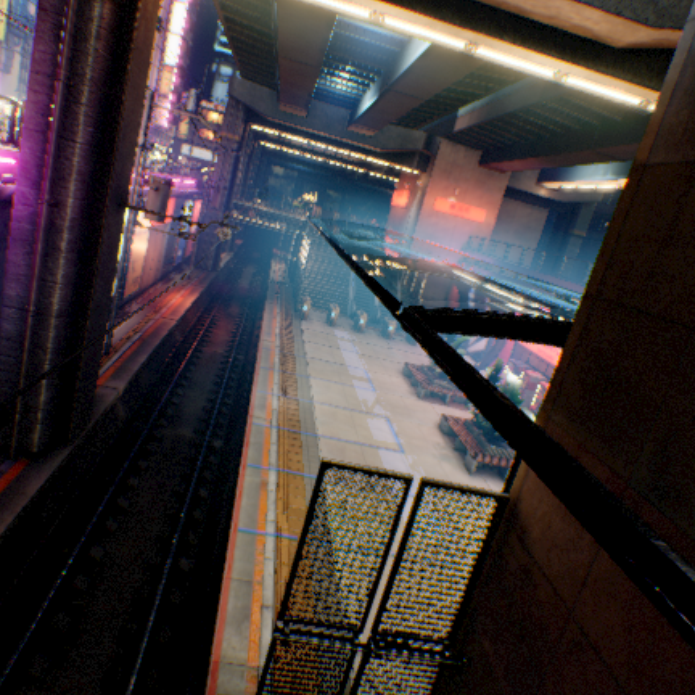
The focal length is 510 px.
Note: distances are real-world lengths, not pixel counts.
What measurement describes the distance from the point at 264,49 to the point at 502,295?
80.3 ft

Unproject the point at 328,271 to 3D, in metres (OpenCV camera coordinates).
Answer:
(-1.63, -6.50, 42.82)

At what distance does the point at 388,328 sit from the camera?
3550cm

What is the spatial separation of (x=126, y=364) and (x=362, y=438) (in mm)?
9562

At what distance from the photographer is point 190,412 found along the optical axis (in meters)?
20.1

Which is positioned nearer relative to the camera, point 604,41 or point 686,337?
point 686,337

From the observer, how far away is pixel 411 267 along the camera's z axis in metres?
14.7

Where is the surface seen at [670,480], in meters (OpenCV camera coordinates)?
(2.72, 1.11, 4.53)

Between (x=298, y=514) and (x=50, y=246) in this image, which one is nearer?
(x=50, y=246)

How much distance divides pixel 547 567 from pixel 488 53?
11961 millimetres

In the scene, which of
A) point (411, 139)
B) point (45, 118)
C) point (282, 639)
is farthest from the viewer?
point (411, 139)

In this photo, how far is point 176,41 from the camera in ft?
191

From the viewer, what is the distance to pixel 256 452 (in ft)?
52.6

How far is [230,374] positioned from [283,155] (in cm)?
5761

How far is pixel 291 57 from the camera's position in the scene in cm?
2341

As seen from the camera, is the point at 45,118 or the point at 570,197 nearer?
the point at 45,118

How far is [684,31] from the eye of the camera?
5.45m

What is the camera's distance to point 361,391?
2403 cm

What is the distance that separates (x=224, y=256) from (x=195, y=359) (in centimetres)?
3021

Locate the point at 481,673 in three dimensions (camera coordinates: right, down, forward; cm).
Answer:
(164, 401, 663)

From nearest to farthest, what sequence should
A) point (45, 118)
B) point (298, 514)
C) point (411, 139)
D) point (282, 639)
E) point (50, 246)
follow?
point (282, 639) < point (45, 118) < point (50, 246) < point (298, 514) < point (411, 139)

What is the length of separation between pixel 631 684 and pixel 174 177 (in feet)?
111

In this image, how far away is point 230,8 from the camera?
79.9 ft
